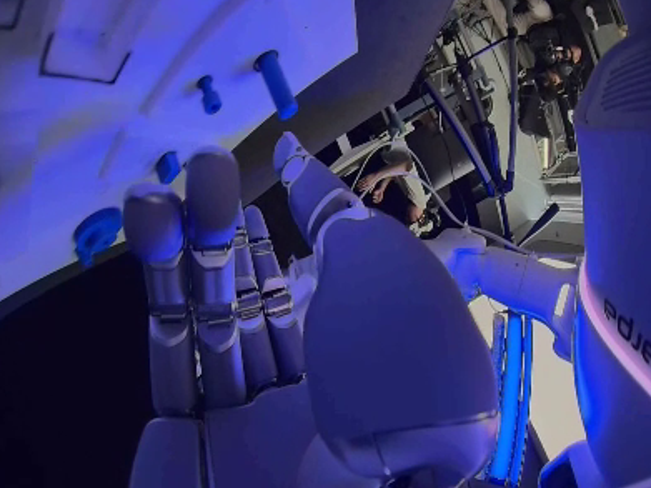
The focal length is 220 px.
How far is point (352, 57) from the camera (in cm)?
23.3
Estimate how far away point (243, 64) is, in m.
0.141
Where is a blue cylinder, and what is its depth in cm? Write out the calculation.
Pixel: (267, 64)
Endpoints: (264, 54), (288, 116)
Span in the image = √((288 − 264)² + (116 − 54)²) = 66 px
Real span ≈ 4.6 cm
Depth = focal length × real span / span in the image = 220 × 4.6 / 66 = 15.3 cm
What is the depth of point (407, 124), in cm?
133.7
